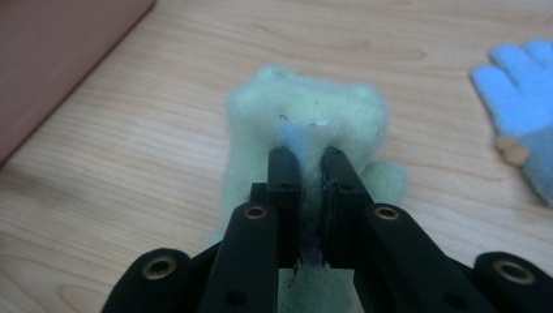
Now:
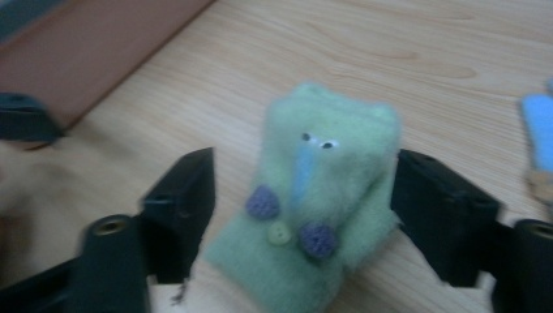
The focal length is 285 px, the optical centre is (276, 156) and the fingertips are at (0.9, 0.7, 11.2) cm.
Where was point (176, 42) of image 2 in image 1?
[112, 60]
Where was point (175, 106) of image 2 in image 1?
[122, 131]
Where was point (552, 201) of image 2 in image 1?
[522, 163]
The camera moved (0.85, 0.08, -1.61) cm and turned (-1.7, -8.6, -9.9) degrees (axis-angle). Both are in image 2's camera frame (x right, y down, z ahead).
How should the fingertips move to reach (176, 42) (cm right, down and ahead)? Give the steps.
Same point in image 1: (112, 60)
Lens distortion: small
With the camera's turn undone = (112, 60) rotated by (1.7, 8.6, 9.9) degrees = (181, 35)
Shift in y = 35 − 42 = -7 px, too small to triangulate
Estimated depth ≈ 26.2 cm
Right of the camera = (x − centre x) × depth / focal length = (176 − 276) × 26.2 / 285 = -9.2 cm
Down from the camera = (y − centre y) × depth / focal length = (42 − 156) × 26.2 / 285 = -10.5 cm
From the fingertips = (right, down, depth) − fingertips = (-9.2, -10.5, 26.2) − (0.9, 0.7, 11.2) = (-10.1, -11.2, 15.0) cm
Would closing now pinch that exact spot? no
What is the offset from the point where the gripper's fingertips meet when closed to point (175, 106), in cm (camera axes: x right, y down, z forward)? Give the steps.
Same point in image 1: (122, 131)
Lens distortion: small
With the camera's turn undone = (122, 131) rotated by (1.7, 8.6, 9.9) degrees = (180, 103)
Shift in x = 180 − 175 = 5 px, too small to triangulate
Estimated depth ≈ 22.2 cm
Right of the camera = (x − centre x) × depth / focal length = (175 − 276) × 22.2 / 285 = -7.9 cm
Down from the camera = (y − centre y) × depth / focal length = (106 − 156) × 22.2 / 285 = -3.9 cm
From the fingertips = (right, down, depth) − fingertips = (-7.9, -3.9, 22.2) − (0.9, 0.7, 11.2) = (-8.8, -4.6, 11.0) cm
Would closing now pinch that exact spot? no
